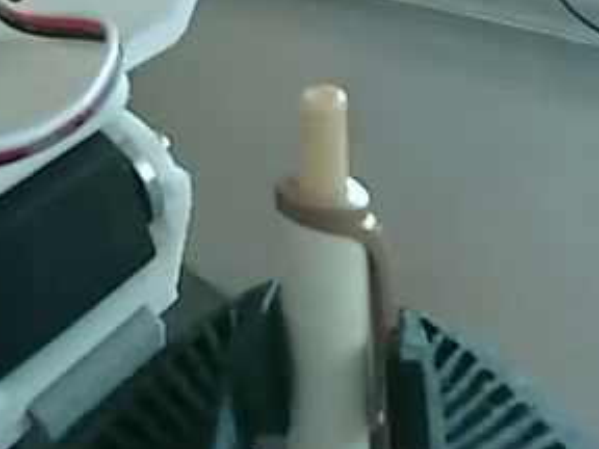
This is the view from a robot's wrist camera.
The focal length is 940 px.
**Question:** How far back from the lens is the spot at pixel column 61, row 208?
[1] 79mm [2] 130mm [3] 356mm [4] 215mm
**Answer:** 2

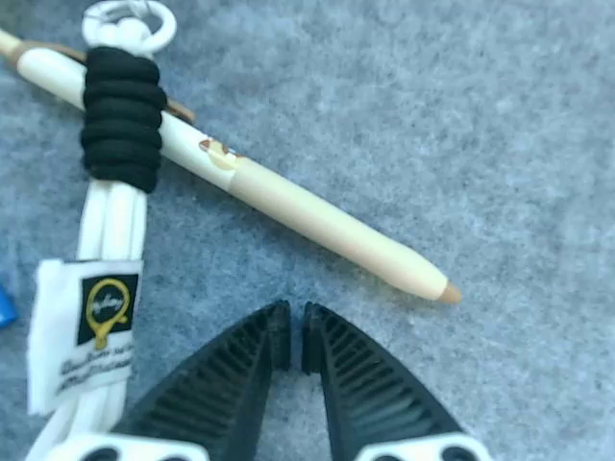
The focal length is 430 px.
**Question:** How far back from the lens is the spot at pixel column 549, row 336?
[1] 15mm [2] 29mm [3] 60mm [4] 121mm
**Answer:** 4

